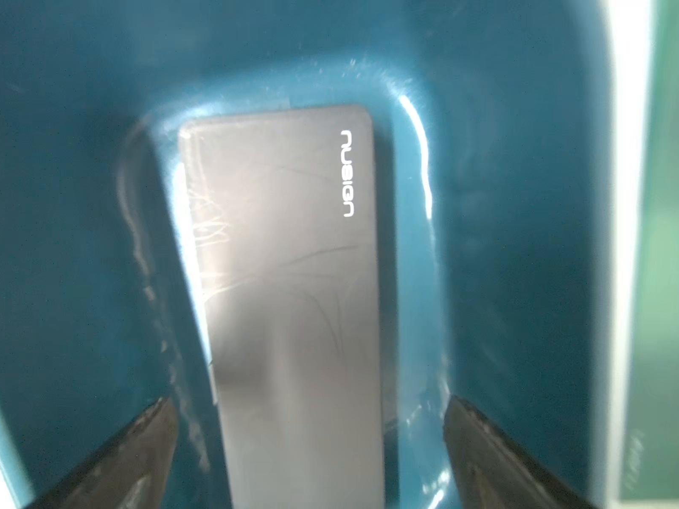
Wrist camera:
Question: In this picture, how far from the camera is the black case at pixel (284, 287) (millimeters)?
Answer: ~107 mm.

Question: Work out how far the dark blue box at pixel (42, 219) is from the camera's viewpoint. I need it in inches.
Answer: ~3.2 in.

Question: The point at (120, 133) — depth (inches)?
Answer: ~4.1 in.

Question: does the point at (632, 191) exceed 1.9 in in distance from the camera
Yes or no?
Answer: Yes.

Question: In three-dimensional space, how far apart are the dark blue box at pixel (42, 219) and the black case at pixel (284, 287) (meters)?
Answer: ~0.081 m.

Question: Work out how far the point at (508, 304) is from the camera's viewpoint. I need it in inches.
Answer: ~4.1 in.

